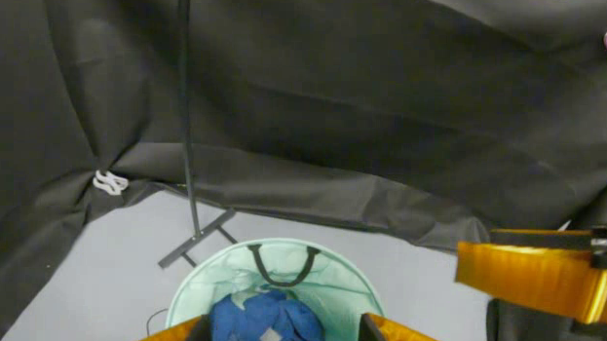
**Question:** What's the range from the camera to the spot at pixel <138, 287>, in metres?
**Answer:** Looks like 0.801 m.

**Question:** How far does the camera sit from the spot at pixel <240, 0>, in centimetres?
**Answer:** About 49.3 cm from the camera.

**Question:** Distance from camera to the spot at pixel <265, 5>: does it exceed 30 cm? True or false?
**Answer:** true

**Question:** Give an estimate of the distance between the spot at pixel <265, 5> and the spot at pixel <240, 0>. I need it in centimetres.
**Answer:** About 4.9 cm, straight-line.

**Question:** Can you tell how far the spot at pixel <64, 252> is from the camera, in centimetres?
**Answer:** Depth: 80.6 cm.

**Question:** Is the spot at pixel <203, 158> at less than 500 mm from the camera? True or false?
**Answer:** false

